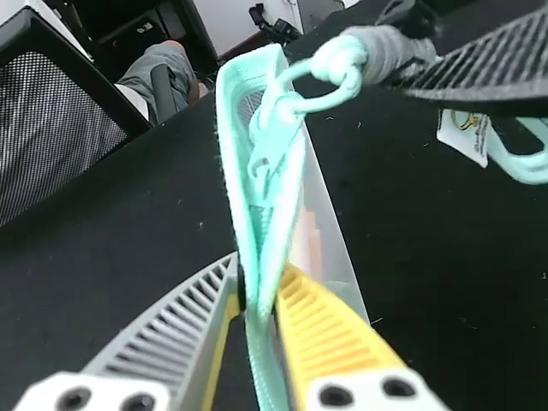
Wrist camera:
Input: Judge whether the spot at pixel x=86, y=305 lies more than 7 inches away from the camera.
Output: yes
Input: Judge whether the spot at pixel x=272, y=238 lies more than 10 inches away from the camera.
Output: no
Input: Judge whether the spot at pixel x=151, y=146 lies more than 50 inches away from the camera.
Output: no
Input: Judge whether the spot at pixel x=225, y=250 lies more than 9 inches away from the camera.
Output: yes
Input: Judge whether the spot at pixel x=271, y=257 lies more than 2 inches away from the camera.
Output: yes
